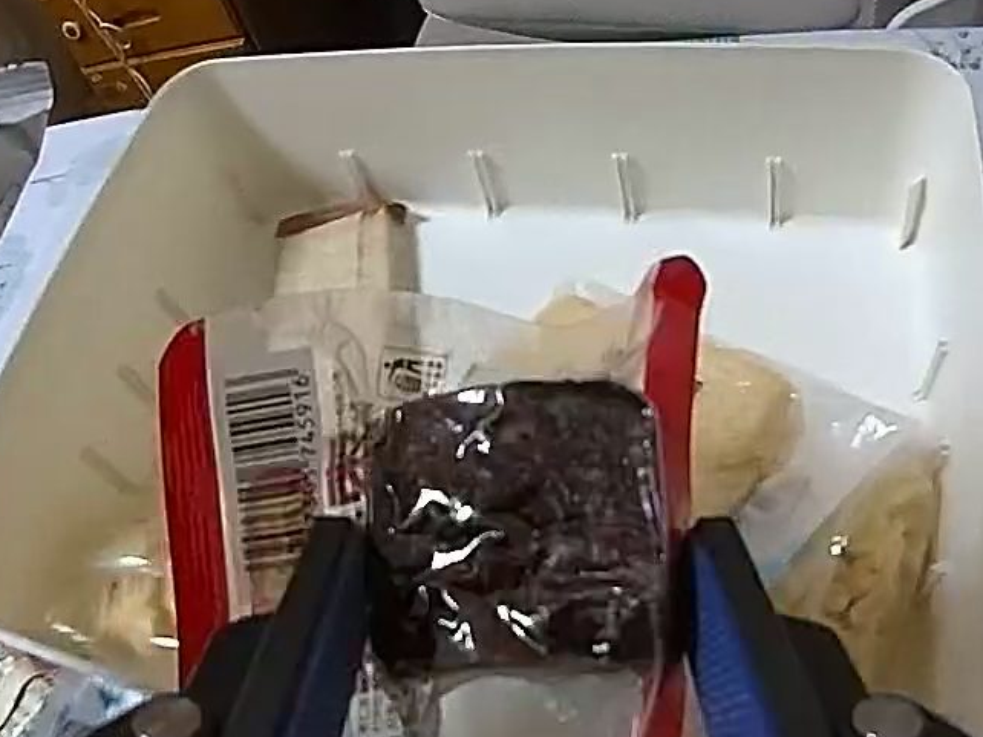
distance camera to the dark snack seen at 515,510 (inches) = 5
